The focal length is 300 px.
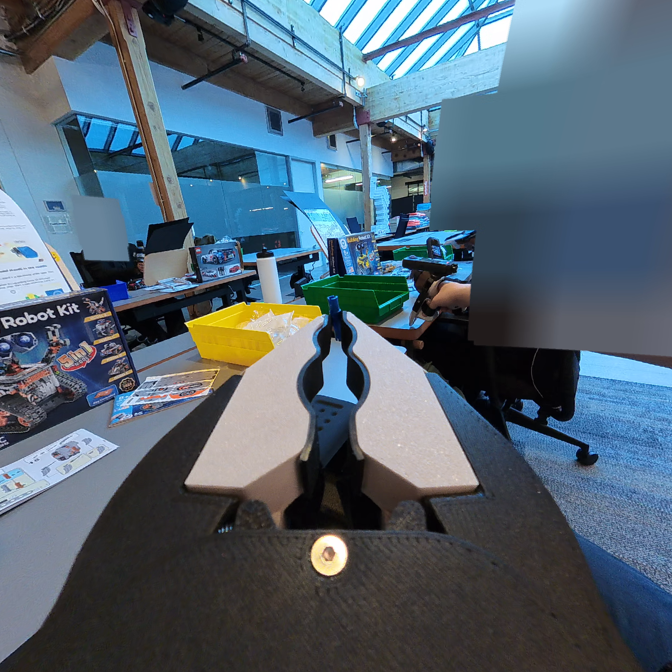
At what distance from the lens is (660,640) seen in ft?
1.075

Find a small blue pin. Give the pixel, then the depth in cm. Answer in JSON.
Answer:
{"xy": [332, 304], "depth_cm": 14.6}

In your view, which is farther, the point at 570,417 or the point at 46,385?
the point at 570,417

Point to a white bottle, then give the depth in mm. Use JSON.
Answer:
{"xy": [269, 276], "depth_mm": 1166}

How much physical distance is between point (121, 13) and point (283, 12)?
2.509 meters

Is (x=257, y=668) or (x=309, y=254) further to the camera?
(x=309, y=254)

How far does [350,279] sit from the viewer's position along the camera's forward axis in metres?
1.124

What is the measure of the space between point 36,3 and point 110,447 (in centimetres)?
491.9

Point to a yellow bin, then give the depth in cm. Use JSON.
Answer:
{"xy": [227, 336], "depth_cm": 72.2}

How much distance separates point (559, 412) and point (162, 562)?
123.7 cm

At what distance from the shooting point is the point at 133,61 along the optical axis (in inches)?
108.49

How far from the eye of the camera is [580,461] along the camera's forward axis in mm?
1212

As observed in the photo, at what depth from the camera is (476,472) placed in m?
0.066

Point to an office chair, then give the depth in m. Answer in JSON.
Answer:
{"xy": [536, 393], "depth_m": 1.007}

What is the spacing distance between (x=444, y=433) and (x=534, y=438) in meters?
1.654

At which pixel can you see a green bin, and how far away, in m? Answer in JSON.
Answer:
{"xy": [354, 295], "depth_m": 0.886}

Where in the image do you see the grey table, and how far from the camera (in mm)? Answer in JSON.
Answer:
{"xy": [55, 530], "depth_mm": 353}

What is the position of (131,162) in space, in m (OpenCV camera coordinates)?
(-2.654, -2.248, 4.060)

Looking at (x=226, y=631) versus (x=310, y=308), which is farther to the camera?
(x=310, y=308)

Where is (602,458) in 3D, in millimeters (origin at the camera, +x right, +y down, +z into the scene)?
(1112, 517, 1238)

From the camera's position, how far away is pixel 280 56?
4252 mm

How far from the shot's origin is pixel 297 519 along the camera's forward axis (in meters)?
0.348

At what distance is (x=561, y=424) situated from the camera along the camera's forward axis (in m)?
1.459
